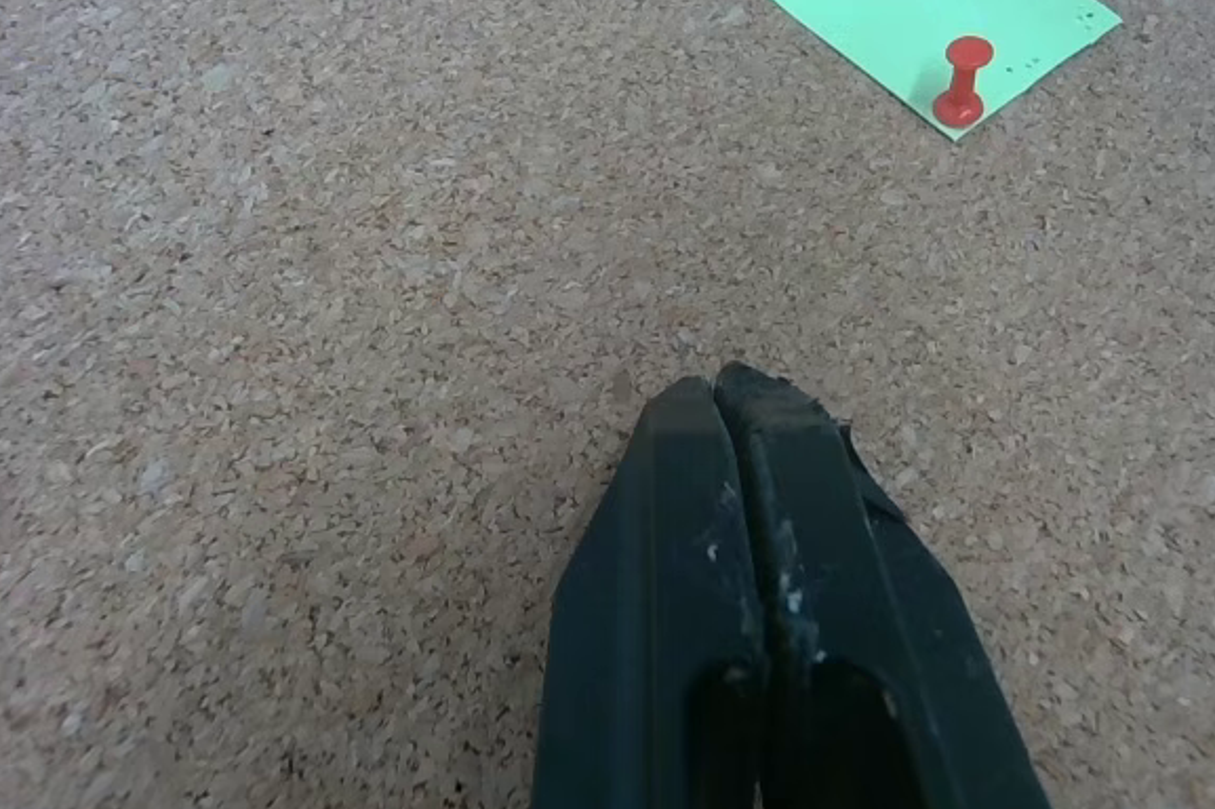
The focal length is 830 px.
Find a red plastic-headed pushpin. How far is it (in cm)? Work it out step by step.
Pixel: (957, 106)
Edge pixels: (954, 127), (971, 36)
Size in pixels = √((971 − 954)² + (127 − 36)²) = 93 px
True size ≈ 1.5 cm
Depth = focal length × true size ÷ size in pixels = 830 × 1.5 ÷ 93 = 13.4 cm
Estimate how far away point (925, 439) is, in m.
0.106
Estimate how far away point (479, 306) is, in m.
0.111
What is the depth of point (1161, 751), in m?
0.089
